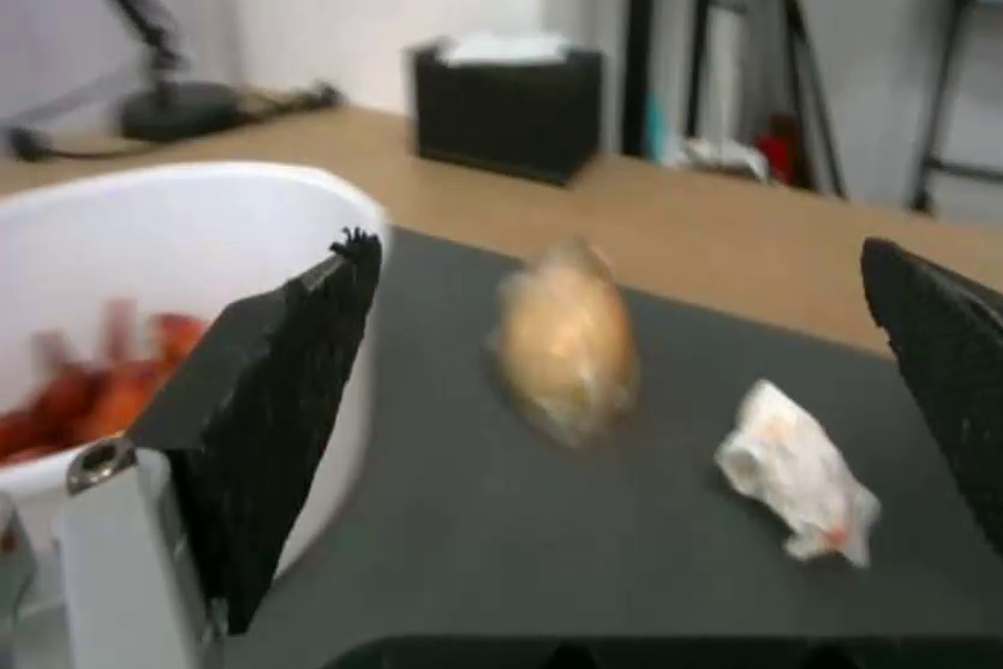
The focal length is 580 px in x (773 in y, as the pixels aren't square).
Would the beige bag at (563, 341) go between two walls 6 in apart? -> Yep.
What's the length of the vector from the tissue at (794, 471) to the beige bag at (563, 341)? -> 5.3 in.
